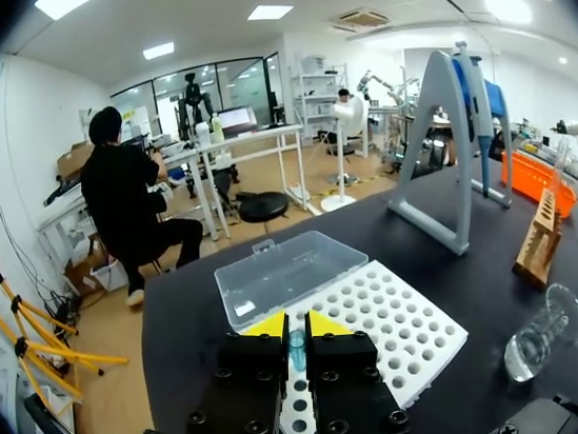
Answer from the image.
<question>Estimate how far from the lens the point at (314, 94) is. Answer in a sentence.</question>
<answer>Seen from the camera, the point at (314, 94) lies at a depth of 4220 millimetres.</answer>
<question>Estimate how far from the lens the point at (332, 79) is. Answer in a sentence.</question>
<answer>Seen from the camera, the point at (332, 79) lies at a depth of 4260 millimetres.</answer>
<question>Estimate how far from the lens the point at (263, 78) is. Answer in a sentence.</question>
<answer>Seen from the camera, the point at (263, 78) lies at a depth of 5023 millimetres.</answer>
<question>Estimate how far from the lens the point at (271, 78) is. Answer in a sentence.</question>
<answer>Seen from the camera, the point at (271, 78) lies at a depth of 5013 millimetres.</answer>
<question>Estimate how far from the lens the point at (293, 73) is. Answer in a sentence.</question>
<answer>Seen from the camera, the point at (293, 73) lies at a depth of 3999 millimetres.</answer>
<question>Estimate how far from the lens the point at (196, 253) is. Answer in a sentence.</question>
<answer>Seen from the camera, the point at (196, 253) lies at a depth of 1223 millimetres.</answer>
